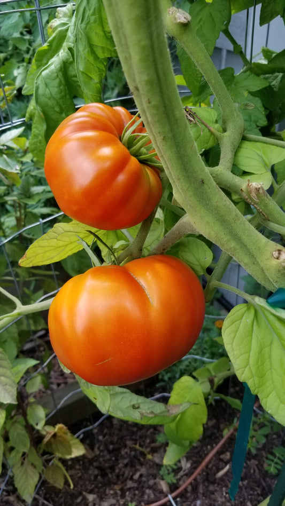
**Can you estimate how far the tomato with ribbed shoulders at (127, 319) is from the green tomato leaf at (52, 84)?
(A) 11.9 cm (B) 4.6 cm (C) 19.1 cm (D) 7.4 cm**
C

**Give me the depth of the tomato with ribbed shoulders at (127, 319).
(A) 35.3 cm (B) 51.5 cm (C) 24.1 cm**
A

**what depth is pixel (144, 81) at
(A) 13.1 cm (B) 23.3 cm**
B

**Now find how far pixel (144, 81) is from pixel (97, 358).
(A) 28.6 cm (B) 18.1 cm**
B

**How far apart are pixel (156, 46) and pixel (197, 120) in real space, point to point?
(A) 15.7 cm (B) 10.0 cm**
A

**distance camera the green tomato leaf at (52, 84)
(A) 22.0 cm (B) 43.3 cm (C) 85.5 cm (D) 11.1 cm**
B

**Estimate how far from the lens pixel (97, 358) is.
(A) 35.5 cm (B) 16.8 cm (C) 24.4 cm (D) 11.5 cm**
A

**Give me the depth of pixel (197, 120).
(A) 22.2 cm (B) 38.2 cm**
B

